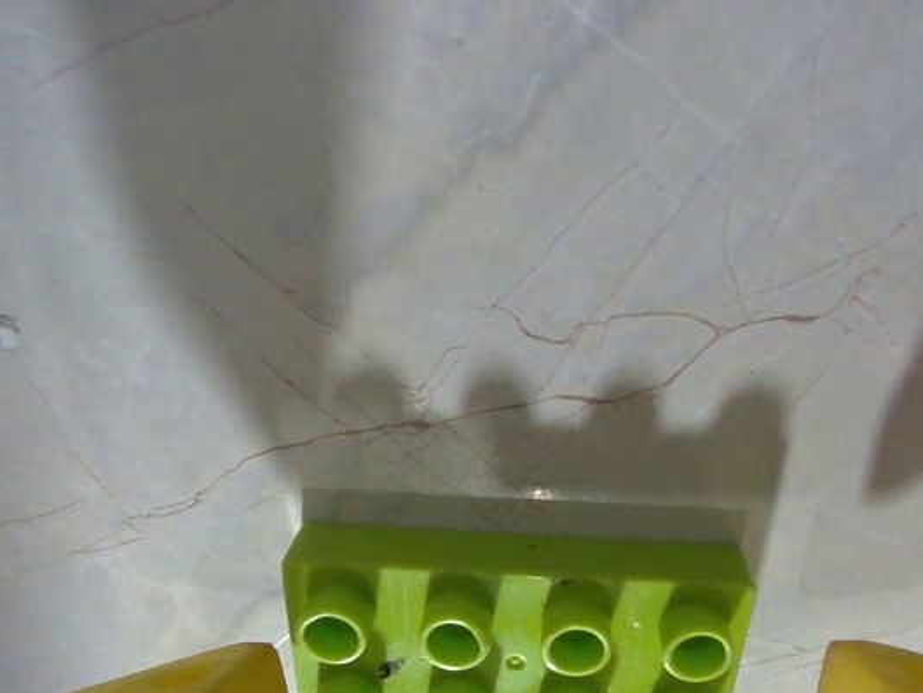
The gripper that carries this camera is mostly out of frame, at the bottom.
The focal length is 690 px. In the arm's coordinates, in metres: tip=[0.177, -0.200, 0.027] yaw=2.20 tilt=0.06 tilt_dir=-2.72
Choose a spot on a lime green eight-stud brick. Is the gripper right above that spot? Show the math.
Lime green eight-stud brick: at (520, 638)
Where the gripper would land: (550, 678)
Offset right in the picture ~ -0.005 m
Offset up in the picture ~ 0.004 m
Picture right, in the arm's axes = (cos(yaw), sin(yaw)) = (cos(2.20), sin(2.20)) = (-0.589, 0.808)
Picture up, in the arm's axes = (-sin(yaw), cos(yaw)) = (-0.808, -0.589)
Move = offset right * picture right + offset up * picture up = -0.005 * (-0.589, 0.808) + 0.004 * (-0.808, -0.589) = (0.000, -0.006) m
Goal = tip + move = (0.177, -0.200) + (0.000, -0.006) = (0.177, -0.206) m
Length of the move = sqrt(0.000**2 + (-0.006)**2) = 0.006 m
Lined up (within 0.02 m)? 0.006 < 0.02, so yes
